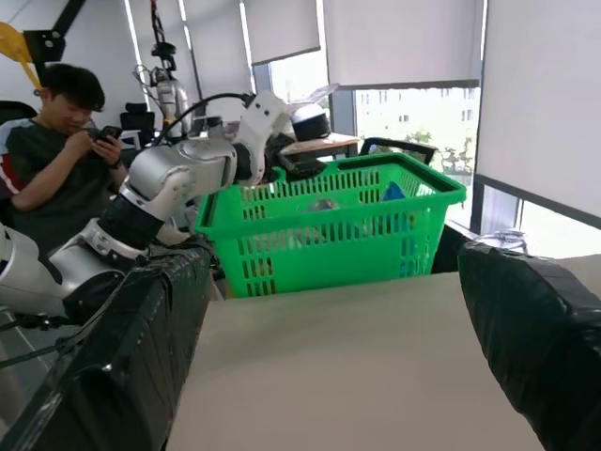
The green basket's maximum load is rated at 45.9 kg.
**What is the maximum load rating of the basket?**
45.9 kg.

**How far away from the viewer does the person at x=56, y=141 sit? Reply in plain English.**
The depth of the person at x=56, y=141 is 105.6 cm.

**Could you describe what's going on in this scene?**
A white and black robot arm reaches over a plastic shopping basket beside a pale tabletop, with the camera's own dark gripper fingers at the edges. Someone on the left is looking down at a phone. Behind them are windows with pale roller blinds, some partly lowered, letting in daylight.

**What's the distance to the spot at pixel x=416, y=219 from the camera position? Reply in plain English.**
From the lens, the spot at pixel x=416, y=219 is about 54.6 cm away.

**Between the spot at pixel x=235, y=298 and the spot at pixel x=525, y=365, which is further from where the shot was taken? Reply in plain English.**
From the camera's viewpoint, the farther of the spot at pixel x=525, y=365 and the spot at pixel x=235, y=298 is the spot at pixel x=235, y=298.

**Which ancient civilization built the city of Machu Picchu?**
Machu Picchu was built by the Inca civilization.

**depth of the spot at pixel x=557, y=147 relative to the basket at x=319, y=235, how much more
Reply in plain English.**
The spot at pixel x=557, y=147 is farther from the camera than the basket at x=319, y=235 by 33.8 cm.

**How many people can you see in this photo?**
There is one person in view.

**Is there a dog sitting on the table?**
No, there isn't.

